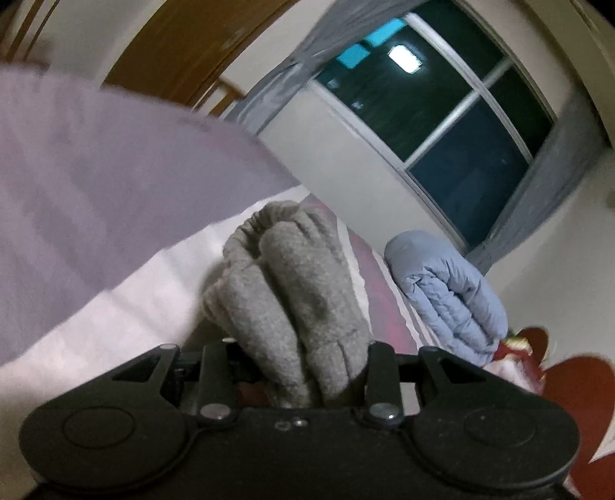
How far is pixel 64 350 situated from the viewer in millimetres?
87

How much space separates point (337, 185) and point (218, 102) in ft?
2.820

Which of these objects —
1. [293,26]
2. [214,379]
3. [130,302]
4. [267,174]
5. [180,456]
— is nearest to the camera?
[180,456]

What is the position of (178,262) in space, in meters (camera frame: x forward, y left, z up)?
(0.197, 0.089, -0.001)

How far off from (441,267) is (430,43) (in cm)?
154.4

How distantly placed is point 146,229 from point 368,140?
159.7 cm

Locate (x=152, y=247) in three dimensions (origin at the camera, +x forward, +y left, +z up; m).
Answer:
(0.186, 0.106, 0.010)

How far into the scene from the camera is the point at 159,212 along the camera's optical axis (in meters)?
0.224

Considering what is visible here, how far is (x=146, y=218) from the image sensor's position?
0.672 ft

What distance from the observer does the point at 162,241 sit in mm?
200

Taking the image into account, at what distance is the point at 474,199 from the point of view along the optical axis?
5.390 ft

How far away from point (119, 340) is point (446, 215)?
1917mm

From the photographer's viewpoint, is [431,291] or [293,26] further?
[293,26]

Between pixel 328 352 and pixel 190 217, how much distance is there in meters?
0.214

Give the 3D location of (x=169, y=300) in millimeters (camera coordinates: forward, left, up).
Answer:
(162, 80, -24)

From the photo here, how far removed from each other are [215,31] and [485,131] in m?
1.836

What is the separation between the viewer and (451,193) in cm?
164.3

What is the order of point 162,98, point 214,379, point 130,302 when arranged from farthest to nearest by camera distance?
1. point 162,98
2. point 130,302
3. point 214,379

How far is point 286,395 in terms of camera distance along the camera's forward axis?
0.328 ft

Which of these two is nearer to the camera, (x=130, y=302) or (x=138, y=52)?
(x=130, y=302)

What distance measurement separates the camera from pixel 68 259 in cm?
11.8

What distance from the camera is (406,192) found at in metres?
1.617
